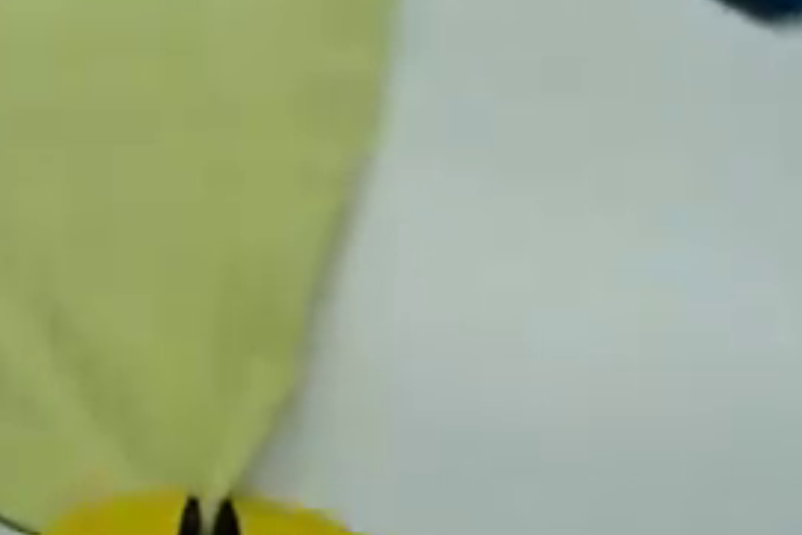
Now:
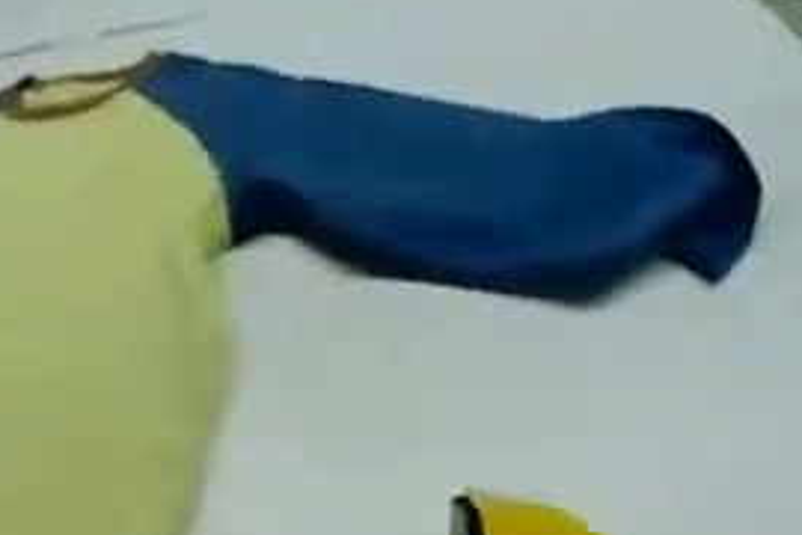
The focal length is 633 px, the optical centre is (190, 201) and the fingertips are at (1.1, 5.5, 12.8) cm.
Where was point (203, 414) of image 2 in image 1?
[374, 40]
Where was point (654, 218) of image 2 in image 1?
out of view
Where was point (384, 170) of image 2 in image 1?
out of view
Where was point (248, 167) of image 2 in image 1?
out of view
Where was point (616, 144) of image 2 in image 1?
out of view
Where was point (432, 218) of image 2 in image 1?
out of view
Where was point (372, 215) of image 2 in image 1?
out of view
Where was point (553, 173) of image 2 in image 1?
out of view
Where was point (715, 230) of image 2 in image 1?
out of view
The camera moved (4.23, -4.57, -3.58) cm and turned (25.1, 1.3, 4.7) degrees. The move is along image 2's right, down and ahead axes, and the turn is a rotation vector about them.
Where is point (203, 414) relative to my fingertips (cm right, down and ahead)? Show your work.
Same point in image 1: (374, 40)
Lens distortion: small
With the camera's turn undone = (374, 40) rotated by (-25.1, -1.3, -4.7) degrees = (353, 308)
Parallax in x = 353 - 203 = 150 px
Pixels from centre = 353 - 190 = 163 px
Depth = (focal length × move right - pixels from centre × move ahead) / parallax = (633 × 4.23 - 163 × (-3.58)) / 150 = (2677.59 - (-583.54)) / 150 = 3261.13 / 150 = 21.7 cm
Right of the camera ≈ 0.4 cm
Down from the camera ≈ 7.6 cm
Offset = (right, down, depth) - fingertips = (0.4, 7.6, 21.7) - (1.1, 5.5, 12.8) = (-0.7, 2.1, 8.9) cm
Would the fingertips close on that exact spot? no
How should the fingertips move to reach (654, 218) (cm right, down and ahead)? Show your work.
Same point in image 1: out of view, so can't triangulate
Depth by eye ≈ 19.6 cm
Right of the camera ≈ 17.9 cm
Down from the camera ≈ 0.6 cm
Offset = (right, down, depth) - fingertips = (17.9, 0.6, 19.6) - (1.1, 5.5, 12.8) = (16.8, -4.9, 6.8) cm
Would the fingertips close on that exact spot? no
